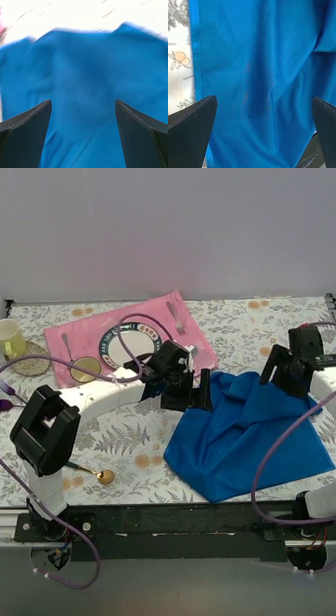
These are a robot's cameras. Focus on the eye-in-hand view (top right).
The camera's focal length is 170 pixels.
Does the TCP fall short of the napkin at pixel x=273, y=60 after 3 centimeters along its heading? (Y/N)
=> Y.
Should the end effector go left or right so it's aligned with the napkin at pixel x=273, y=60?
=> right
